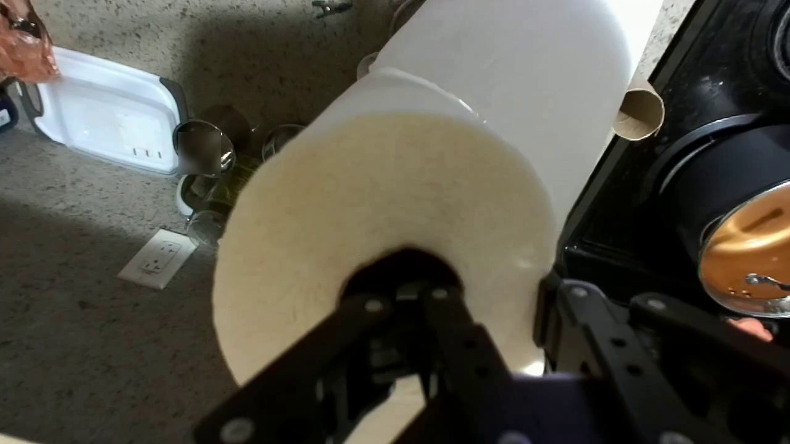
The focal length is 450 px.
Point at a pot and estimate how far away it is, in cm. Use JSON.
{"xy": [725, 189], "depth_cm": 55.7}
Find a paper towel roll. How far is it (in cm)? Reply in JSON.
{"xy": [390, 182], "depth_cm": 12.6}
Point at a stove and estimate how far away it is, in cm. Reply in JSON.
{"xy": [719, 79], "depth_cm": 58.0}
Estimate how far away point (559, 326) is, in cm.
12.9
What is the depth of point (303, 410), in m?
0.086
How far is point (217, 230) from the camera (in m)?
0.690
